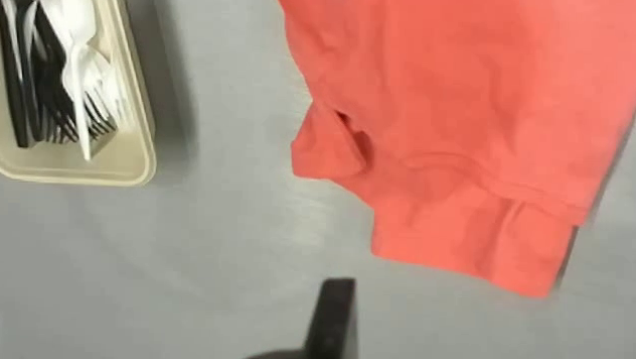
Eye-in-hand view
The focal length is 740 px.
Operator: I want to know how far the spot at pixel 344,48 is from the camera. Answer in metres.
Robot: Roughly 0.506m
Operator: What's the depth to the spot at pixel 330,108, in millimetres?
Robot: Roughly 536mm
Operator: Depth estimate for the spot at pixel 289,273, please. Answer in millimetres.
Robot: Roughly 641mm
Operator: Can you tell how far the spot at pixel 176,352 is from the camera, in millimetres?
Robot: Roughly 741mm
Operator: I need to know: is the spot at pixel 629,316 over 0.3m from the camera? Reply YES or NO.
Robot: YES
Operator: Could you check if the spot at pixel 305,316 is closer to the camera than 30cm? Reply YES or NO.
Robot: NO
